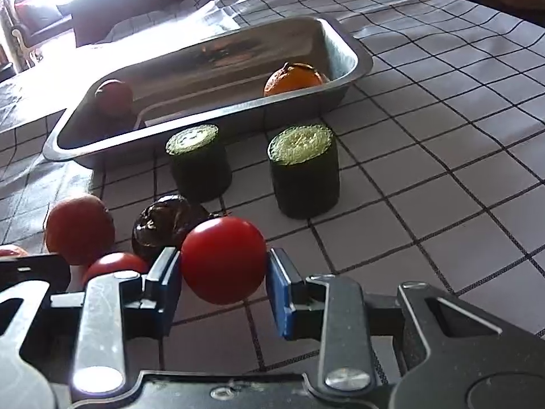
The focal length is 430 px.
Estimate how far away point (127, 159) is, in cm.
29.8
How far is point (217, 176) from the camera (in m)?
0.242
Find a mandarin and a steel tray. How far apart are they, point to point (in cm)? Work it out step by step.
Mandarin: at (292, 81), depth ≈ 28.2 cm
Steel tray: at (352, 65), depth ≈ 28.4 cm
Gap in the image plane ≈ 4.5 cm
Depth gap = 28.4 − 28.2 = 0.2 cm
Straight-line distance = √(gap in the image plane² + depth gap²) = √(4.5² + 0.2²) = 4.5 cm
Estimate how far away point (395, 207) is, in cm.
19.8
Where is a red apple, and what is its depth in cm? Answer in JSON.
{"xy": [80, 229], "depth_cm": 21.0}
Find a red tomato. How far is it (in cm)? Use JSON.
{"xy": [224, 260], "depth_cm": 12.9}
